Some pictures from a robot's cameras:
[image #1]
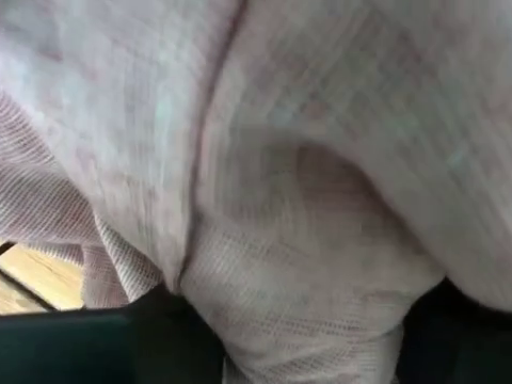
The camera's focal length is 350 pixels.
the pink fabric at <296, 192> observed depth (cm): 5.8
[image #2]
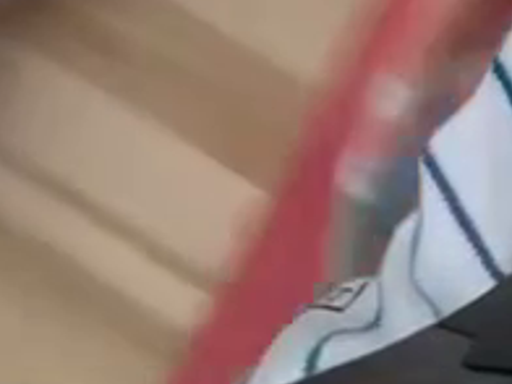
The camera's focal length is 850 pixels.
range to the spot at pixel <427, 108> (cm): 19.1
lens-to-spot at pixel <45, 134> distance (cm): 32.7
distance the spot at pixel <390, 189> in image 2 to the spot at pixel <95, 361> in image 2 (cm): 17.9
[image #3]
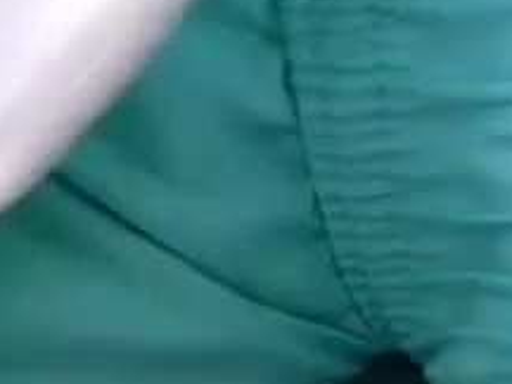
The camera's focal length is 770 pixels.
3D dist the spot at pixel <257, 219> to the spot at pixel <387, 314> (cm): 1.7
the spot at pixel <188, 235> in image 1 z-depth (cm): 6.2
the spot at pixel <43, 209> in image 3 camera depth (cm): 8.3
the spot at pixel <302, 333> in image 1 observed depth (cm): 6.2
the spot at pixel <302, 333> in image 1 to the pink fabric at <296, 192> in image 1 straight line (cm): 2.6
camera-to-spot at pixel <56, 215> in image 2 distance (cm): 33.5
